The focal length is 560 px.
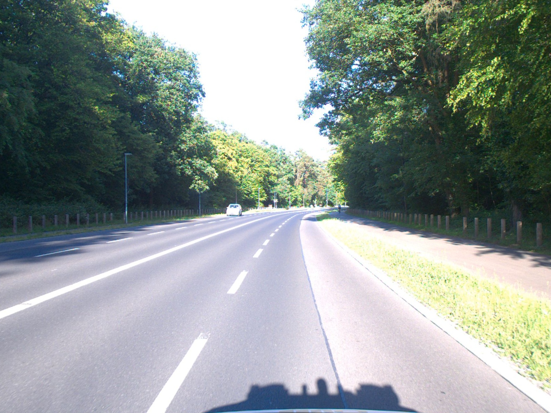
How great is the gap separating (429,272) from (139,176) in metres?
49.0

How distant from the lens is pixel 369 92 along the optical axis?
40.0 meters

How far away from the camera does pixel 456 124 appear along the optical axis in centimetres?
3113

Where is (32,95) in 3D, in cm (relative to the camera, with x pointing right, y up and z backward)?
(-1421, 619, -3298)

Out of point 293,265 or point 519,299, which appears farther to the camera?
point 293,265

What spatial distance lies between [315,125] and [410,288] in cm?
2903

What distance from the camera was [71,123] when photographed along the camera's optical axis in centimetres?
3891

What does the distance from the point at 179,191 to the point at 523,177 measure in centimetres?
5440

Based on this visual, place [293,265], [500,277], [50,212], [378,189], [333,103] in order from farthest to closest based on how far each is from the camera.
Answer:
[378,189] > [333,103] > [50,212] > [293,265] > [500,277]

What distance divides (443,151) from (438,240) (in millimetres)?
9621

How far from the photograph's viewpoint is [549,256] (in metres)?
15.4

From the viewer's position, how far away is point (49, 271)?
1232cm

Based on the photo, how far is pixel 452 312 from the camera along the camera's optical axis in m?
7.93

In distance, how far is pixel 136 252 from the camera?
17.3 m

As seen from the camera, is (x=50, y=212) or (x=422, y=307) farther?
(x=50, y=212)

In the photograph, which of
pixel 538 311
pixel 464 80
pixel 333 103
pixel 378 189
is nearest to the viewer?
pixel 538 311

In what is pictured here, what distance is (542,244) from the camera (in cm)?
1818

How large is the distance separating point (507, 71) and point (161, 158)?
48381 mm

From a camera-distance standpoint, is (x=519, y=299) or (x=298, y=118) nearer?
(x=519, y=299)

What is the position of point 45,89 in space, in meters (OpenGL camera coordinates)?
(-14.76, 7.18, -36.22)

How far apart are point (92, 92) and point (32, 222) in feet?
29.1

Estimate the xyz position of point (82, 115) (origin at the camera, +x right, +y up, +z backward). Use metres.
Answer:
(-13.77, 6.15, -40.05)

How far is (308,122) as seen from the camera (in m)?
36.9
